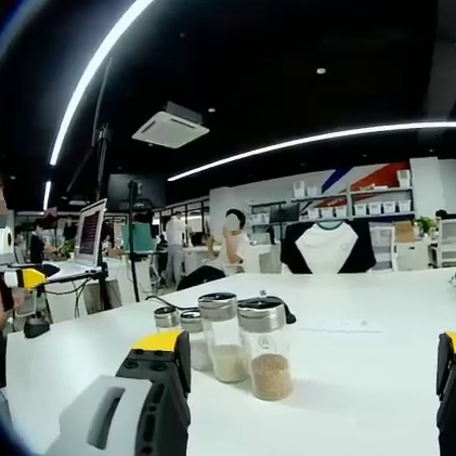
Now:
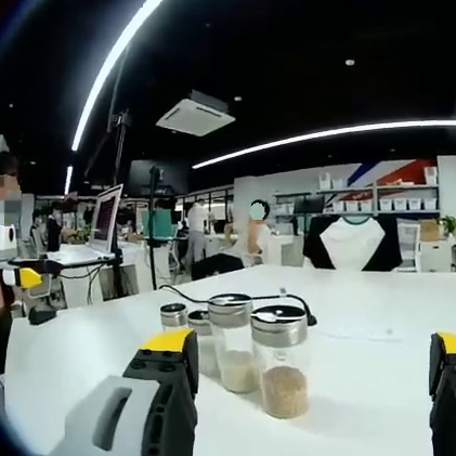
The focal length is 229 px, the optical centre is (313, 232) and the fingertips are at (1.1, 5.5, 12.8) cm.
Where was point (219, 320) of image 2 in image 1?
[208, 313]
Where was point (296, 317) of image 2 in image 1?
[275, 305]
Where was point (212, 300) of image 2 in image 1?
[201, 299]
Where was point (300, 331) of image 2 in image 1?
[279, 317]
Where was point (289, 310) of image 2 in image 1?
[269, 303]
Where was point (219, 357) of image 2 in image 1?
[210, 351]
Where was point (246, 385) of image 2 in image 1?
[237, 374]
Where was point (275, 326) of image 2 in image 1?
[257, 312]
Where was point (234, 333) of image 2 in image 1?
[222, 326]
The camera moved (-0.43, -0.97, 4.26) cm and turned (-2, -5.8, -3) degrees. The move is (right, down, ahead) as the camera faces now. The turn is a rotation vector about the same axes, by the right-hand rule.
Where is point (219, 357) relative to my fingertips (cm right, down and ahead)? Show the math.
In image 1: (210, 351)
Lens distortion: too large to triangulate
Estimated depth ≈ 22.9 cm
Right of the camera ≈ -11.3 cm
Down from the camera ≈ 15.1 cm
Offset = (right, down, depth) - fingertips = (-11.3, 15.1, 22.9) - (1.1, 5.5, 12.8) = (-12.4, 9.6, 10.1) cm
Between the fingers? no
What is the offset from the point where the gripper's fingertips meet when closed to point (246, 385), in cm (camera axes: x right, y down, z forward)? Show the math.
In image 1: (237, 374)
Lens distortion: too large to triangulate
Estimated depth ≈ 22.9 cm
Right of the camera ≈ -8.3 cm
Down from the camera ≈ 18.9 cm
Offset = (right, down, depth) - fingertips = (-8.3, 18.9, 22.9) - (1.1, 5.5, 12.8) = (-9.4, 13.4, 10.1) cm
Between the fingers? no
